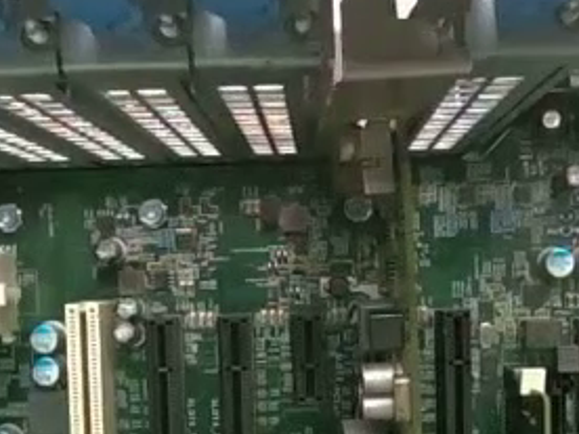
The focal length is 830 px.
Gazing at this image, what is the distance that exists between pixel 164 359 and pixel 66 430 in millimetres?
35

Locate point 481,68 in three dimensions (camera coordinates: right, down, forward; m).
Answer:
(0.032, -0.025, 0.141)

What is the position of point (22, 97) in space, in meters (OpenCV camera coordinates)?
(-0.048, -0.021, 0.153)

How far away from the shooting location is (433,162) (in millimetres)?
241

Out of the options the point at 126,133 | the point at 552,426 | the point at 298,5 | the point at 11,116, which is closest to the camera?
the point at 298,5

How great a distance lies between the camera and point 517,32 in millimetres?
132

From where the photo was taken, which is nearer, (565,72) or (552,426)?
(565,72)

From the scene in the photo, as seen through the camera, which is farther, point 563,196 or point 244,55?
point 563,196

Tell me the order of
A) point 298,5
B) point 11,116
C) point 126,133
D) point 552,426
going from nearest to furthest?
point 298,5, point 11,116, point 126,133, point 552,426

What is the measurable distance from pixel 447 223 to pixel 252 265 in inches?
2.28

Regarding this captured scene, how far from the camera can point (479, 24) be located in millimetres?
132

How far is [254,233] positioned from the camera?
242mm

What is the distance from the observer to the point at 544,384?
0.217 m

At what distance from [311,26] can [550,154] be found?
12.9 centimetres

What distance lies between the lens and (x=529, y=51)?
0.435 ft

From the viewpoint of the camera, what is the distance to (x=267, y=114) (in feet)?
0.570

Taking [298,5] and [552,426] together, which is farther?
[552,426]

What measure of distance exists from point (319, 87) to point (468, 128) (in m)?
0.063

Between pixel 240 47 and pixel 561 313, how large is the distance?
14.5 cm

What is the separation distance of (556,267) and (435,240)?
3.5 cm

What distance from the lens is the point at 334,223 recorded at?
9.50 inches

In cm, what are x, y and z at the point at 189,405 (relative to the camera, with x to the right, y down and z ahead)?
(-2.9, 5.5, 23.8)

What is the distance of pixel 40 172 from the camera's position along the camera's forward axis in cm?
24.6
